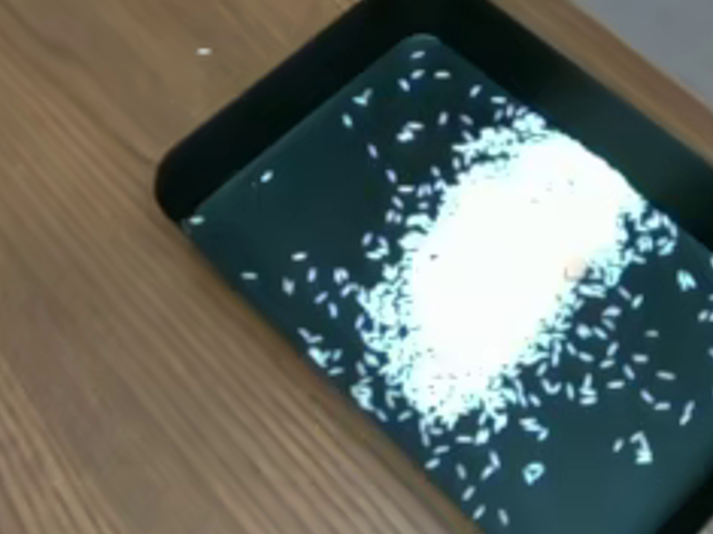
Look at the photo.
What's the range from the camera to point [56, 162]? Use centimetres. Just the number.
49.1
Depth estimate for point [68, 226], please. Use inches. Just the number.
18.7
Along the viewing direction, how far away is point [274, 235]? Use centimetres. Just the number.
46.7
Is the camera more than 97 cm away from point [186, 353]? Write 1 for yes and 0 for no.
0
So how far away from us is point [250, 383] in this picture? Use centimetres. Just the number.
43.9
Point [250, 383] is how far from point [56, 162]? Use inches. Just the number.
6.2
